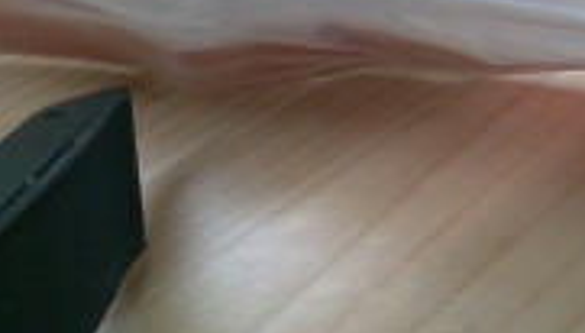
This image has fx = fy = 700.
Which is the more faraway one, the point at 483,17 or the point at 195,169?
A: the point at 483,17
B: the point at 195,169
=> B
What's the depth to the point at 421,218?
A: 35 mm
B: 62 mm
C: 109 mm
D: 192 mm
=> C
the camera and the point at 286,295 more than 250 mm apart?
A: Yes
B: No
=> B
The point at 392,124 — depth?
A: 40 mm
B: 67 mm
C: 114 mm
=> C
So how far away from us is the point at 415,279 in this picture?
A: 208 mm
B: 54 mm
C: 410 mm
D: 106 mm
=> D
is the point at 111,250 closer than 190 mm to the camera
A: Yes
B: No
=> A
distance the point at 286,295 and the point at 111,250
A: 17 mm
B: 51 mm
C: 29 mm
=> C
